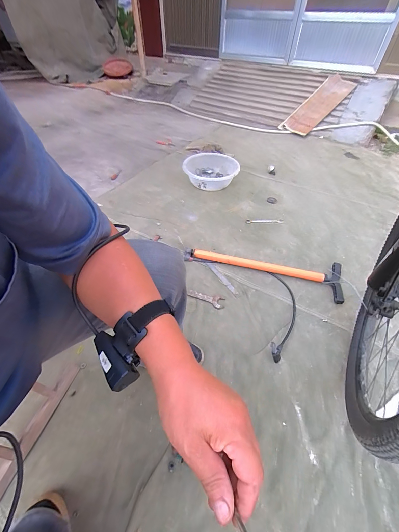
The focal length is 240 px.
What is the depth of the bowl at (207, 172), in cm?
150.3
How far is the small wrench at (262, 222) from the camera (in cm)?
122.1
